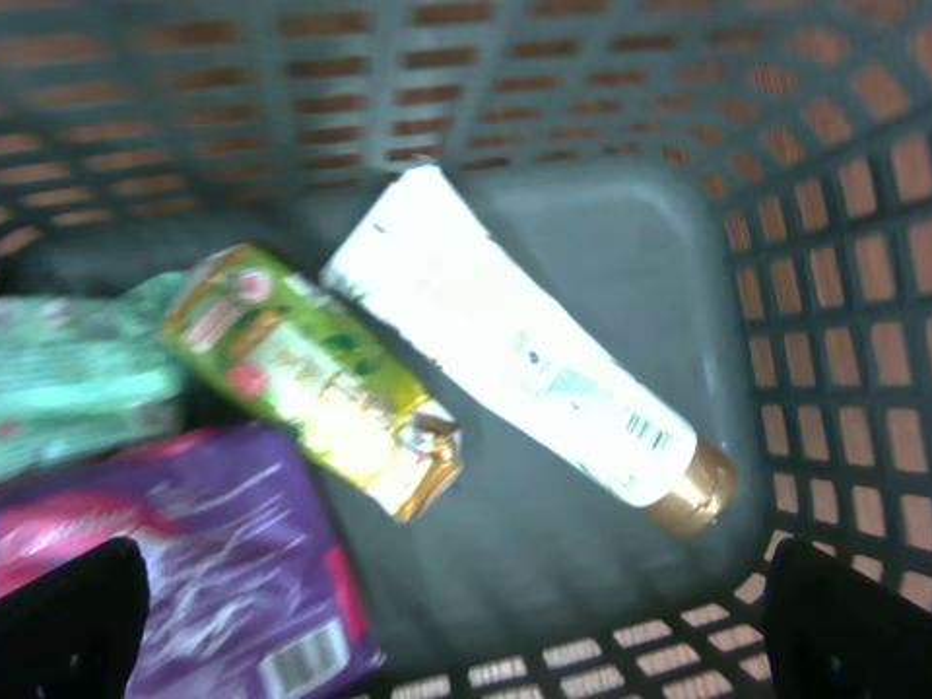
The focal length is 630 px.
**Question:** closer to the fingers: the basket @ (880, 292) or the tube @ (523, 360)
**Answer:** The tube

